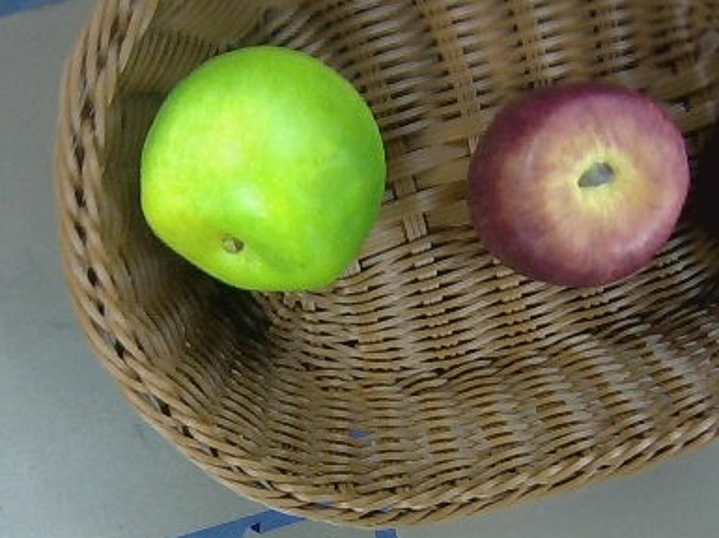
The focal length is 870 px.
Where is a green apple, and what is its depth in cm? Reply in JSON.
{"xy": [262, 167], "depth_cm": 26.3}
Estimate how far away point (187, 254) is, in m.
0.292
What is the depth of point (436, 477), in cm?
33.9
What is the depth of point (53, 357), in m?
0.367
